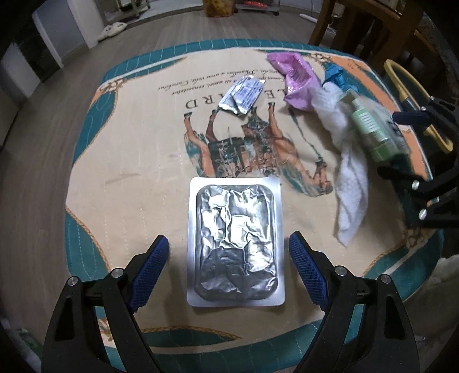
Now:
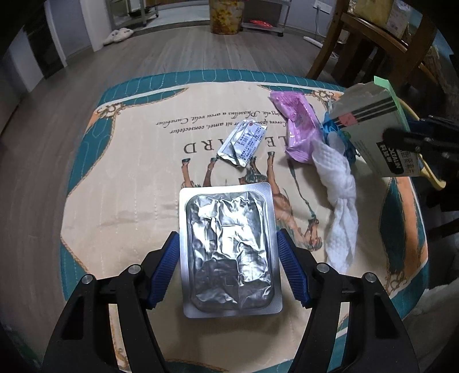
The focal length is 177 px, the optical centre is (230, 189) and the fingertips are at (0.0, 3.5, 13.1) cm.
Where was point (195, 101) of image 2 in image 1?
[194, 67]
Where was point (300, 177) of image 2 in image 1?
[302, 123]
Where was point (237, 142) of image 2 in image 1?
[237, 93]
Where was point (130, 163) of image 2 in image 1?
[134, 125]
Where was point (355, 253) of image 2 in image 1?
[369, 197]
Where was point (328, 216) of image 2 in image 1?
[336, 160]
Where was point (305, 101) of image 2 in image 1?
[300, 58]
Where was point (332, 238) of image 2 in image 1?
[342, 180]
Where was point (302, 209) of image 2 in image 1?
[307, 152]
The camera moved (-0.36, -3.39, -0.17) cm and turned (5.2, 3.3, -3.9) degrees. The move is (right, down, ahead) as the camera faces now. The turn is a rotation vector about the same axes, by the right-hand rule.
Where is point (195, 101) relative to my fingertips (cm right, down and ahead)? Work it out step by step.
Match in image 1: (194, 67)
Lens distortion: too large to triangulate
Depth by eye ~ 19.5 cm
Right of the camera ~ -4.3 cm
Down from the camera ~ -10.8 cm
From the fingertips = (right, down, depth) - fingertips = (-4.3, -10.8, 19.5) - (0.0, 3.5, 13.1) = (-4.3, -14.3, 6.4) cm
Between the fingers? no
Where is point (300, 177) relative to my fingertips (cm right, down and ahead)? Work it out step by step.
Match in image 1: (302, 123)
Lens distortion: too large to triangulate
Depth by eye ~ 16.8 cm
Right of the camera ~ 7.1 cm
Down from the camera ~ -1.3 cm
From the fingertips = (right, down, depth) - fingertips = (7.1, -1.3, 16.8) - (0.0, 3.5, 13.1) = (7.1, -4.8, 3.7) cm
Between the fingers? no
